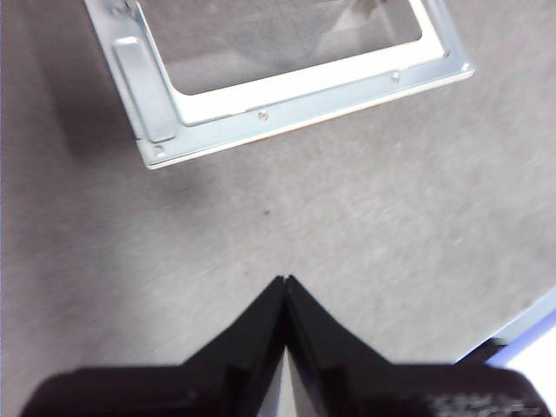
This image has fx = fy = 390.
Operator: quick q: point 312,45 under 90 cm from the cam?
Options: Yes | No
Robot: Yes
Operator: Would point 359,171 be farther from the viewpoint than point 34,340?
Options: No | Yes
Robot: Yes
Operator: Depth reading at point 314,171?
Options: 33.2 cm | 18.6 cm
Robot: 33.2 cm
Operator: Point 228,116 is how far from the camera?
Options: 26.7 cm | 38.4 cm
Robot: 26.7 cm
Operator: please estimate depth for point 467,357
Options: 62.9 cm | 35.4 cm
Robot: 35.4 cm
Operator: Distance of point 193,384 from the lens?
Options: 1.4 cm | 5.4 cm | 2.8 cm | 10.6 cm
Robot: 5.4 cm
